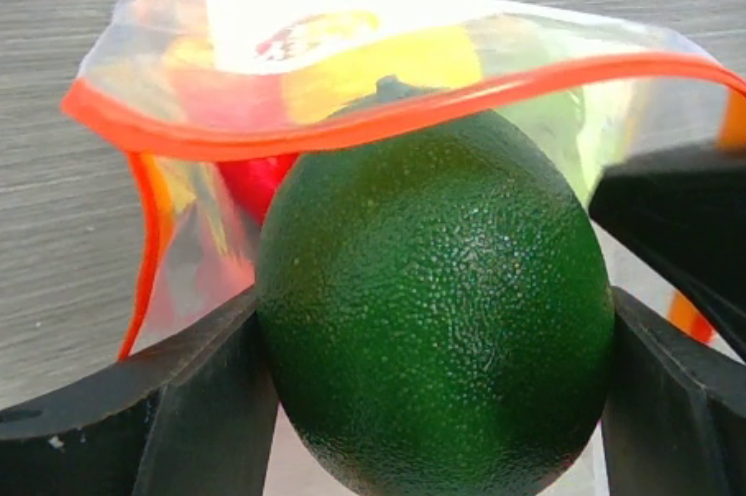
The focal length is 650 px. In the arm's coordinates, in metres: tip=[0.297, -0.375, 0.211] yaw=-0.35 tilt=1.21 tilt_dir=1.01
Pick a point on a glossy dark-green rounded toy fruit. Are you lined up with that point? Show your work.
Glossy dark-green rounded toy fruit: at (436, 324)
Where the gripper would land, going straight down: (434, 299)
Offset right in the picture ≈ -0.023 m
Offset up in the picture ≈ -0.013 m
Picture right, in the arm's axes = (cos(yaw), sin(yaw)) = (cos(-0.35), sin(-0.35)) = (0.939, -0.343)
Picture up, in the arm's axes = (-sin(yaw), cos(yaw)) = (0.343, 0.939)
Move = offset right × picture right + offset up × picture up = -0.023 × (0.939, -0.343) + (-0.013) × (0.343, 0.939) = (-0.026, -0.004) m
Goal = tip + move = (0.297, -0.375) + (-0.026, -0.004) = (0.271, -0.379) m
Distance to move = √((-0.026)² + (-0.004)²) = 0.026 m
Lined up (within 0.02 m)? 0.026 ≥ 0.02, so no
